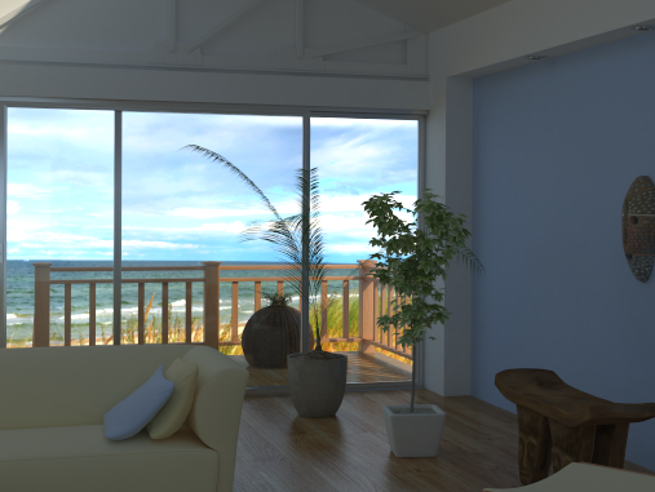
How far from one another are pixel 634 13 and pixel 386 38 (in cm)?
285

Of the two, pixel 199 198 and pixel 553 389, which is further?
pixel 199 198

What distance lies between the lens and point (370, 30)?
8.09 m

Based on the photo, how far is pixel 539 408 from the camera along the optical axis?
17.1 feet

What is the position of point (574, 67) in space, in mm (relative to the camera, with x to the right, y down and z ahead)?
(1406, -1016, 6459)

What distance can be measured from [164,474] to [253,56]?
3.94 m

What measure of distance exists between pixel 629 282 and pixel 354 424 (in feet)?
6.38

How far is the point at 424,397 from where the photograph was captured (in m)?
7.88

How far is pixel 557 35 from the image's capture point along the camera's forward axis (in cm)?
622

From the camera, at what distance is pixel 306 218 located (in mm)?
7329

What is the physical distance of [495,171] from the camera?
7.53 meters

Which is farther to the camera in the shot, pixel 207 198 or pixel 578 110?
pixel 207 198

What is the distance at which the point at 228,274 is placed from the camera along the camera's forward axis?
25.8 feet

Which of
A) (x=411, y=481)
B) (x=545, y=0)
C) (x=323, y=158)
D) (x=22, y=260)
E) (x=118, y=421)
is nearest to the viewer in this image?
(x=118, y=421)

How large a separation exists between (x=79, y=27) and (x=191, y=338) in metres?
2.20

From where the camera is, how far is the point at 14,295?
7.48 metres

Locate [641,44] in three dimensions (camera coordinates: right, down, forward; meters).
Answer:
(1.60, -1.03, 5.76)

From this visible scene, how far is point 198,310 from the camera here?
25.6 ft

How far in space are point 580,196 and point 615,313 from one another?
0.73 meters

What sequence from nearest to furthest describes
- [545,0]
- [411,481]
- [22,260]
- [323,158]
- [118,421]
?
[118,421]
[411,481]
[545,0]
[22,260]
[323,158]

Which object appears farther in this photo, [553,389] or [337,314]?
[337,314]

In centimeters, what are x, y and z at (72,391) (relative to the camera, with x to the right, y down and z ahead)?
(-113, 65, 516)

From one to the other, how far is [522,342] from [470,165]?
1404mm
